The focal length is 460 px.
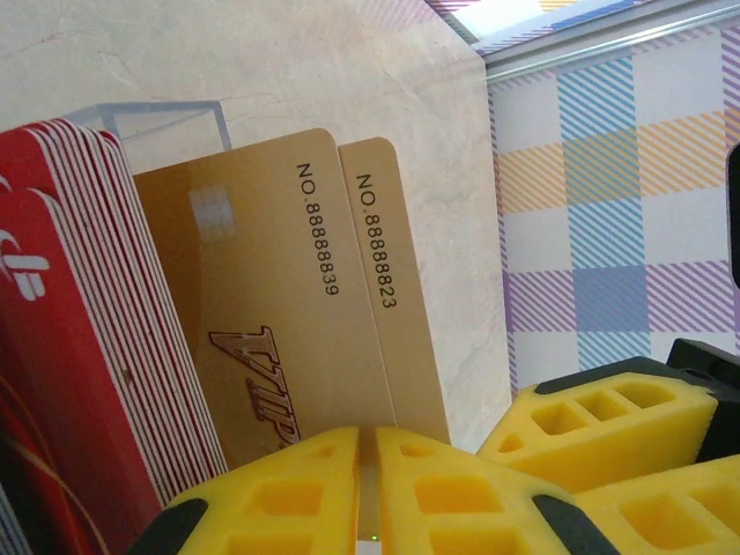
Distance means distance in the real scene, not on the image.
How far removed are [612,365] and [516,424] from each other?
1.55 inches

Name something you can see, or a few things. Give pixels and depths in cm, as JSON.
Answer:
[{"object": "credit cards", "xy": [267, 300], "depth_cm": 8.9}]

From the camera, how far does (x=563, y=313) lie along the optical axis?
2.119 ft

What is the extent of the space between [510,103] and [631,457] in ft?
2.118

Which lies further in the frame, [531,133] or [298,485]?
[531,133]

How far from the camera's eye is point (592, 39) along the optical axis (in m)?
0.569

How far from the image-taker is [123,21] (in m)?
0.173

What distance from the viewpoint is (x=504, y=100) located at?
657mm

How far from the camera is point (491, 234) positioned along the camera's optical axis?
1.859 feet

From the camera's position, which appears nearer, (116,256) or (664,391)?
(116,256)

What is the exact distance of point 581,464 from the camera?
97 millimetres

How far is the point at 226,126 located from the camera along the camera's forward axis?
0.701ft

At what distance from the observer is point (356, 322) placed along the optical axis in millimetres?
84

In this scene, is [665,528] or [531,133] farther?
[531,133]

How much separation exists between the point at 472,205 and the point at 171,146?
1.255 ft

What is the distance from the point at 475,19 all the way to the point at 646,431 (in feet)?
1.742

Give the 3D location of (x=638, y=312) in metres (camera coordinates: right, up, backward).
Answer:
(0.365, -0.045, -0.597)

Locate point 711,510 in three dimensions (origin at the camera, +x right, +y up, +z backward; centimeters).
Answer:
(6.1, -4.1, -7.9)
